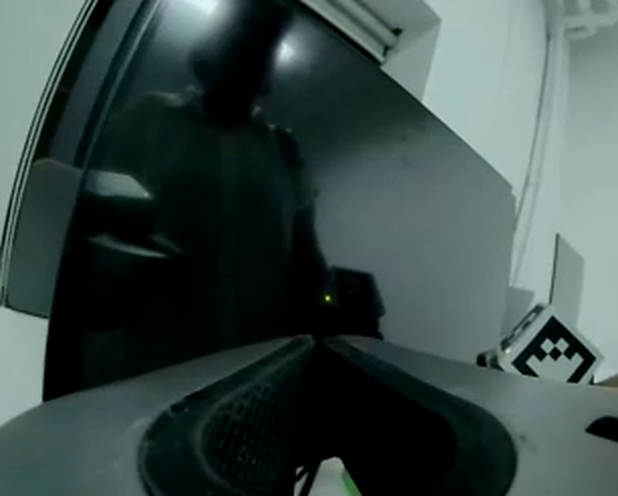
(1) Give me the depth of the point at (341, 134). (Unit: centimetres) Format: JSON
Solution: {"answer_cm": 23.0}
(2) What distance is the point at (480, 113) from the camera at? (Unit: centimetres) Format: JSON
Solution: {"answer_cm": 99.8}
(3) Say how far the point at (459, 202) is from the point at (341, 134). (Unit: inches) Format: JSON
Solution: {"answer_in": 8.5}
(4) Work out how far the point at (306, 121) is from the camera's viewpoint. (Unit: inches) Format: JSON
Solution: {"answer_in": 8.2}
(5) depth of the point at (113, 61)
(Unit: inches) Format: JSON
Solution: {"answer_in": 21.8}
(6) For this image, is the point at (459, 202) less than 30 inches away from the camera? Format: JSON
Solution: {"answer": true}
